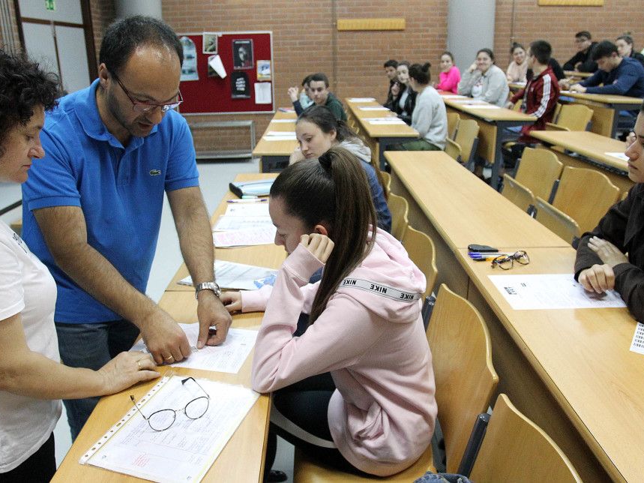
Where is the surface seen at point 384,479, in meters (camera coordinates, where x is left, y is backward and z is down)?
(-0.15, -1.32, 0.58)

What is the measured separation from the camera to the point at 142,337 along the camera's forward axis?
1.31m

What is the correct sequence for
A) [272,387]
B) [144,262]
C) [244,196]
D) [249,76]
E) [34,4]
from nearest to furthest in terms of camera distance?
[272,387]
[144,262]
[244,196]
[34,4]
[249,76]

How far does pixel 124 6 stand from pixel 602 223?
23.4 feet

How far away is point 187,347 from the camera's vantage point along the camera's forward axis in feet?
4.15

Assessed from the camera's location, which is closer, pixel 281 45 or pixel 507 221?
pixel 507 221

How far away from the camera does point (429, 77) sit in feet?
18.6

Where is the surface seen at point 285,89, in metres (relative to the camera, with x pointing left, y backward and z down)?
(0.57, -8.43, -2.37)

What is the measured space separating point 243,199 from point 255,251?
30.4 inches

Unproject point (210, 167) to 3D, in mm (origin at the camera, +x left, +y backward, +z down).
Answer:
(1572, -7615, -1038)

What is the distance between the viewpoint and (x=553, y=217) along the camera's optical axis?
2.53 meters

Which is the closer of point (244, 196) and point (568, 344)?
point (568, 344)

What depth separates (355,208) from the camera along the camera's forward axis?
1.28 meters

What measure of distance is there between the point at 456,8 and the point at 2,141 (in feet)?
26.6

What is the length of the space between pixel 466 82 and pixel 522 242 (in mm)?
6305

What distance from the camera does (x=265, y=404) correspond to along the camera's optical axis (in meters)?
1.15

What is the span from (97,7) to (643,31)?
8.08 metres

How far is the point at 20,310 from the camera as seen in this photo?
91cm

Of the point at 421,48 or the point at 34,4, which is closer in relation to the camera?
the point at 34,4

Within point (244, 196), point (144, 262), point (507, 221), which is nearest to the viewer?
point (144, 262)

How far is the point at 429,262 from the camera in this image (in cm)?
176

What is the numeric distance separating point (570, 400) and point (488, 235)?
1.10 meters

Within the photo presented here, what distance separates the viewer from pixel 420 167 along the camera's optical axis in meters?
3.53
